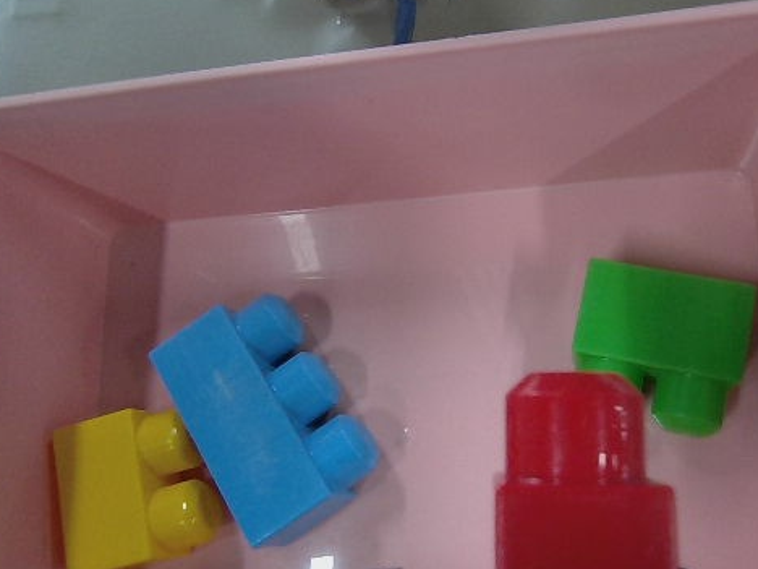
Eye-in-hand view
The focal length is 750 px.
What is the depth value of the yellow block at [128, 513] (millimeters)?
307 millimeters.
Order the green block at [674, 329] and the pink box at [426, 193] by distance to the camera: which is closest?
The nearer one is the green block.
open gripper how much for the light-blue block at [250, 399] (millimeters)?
60 millimeters, roughly.
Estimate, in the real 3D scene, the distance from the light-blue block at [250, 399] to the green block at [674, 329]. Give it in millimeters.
They're about 169 millimeters apart.
